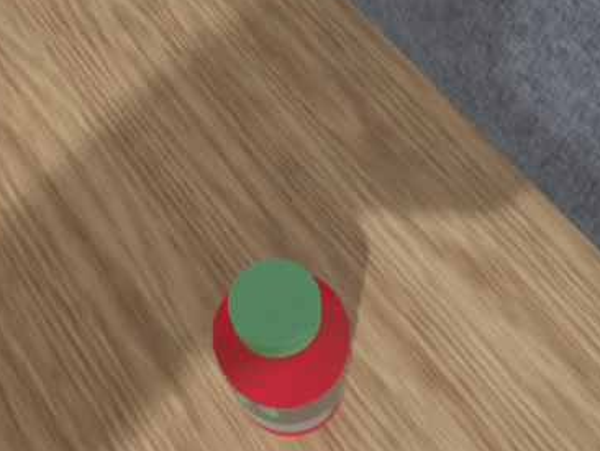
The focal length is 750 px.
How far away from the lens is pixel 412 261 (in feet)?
1.220

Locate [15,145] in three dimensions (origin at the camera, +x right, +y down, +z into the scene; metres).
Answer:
(-0.159, -0.045, 0.407)

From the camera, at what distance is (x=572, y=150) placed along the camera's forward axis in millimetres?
982

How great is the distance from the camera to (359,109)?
408 mm

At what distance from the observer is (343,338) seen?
0.268m

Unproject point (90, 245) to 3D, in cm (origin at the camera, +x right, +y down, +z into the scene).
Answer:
(-10.8, 1.0, 38.1)

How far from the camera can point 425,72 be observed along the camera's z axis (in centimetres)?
118.7

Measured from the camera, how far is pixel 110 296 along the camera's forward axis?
1.212ft

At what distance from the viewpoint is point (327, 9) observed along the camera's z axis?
43.6 centimetres

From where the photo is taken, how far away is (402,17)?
1145mm
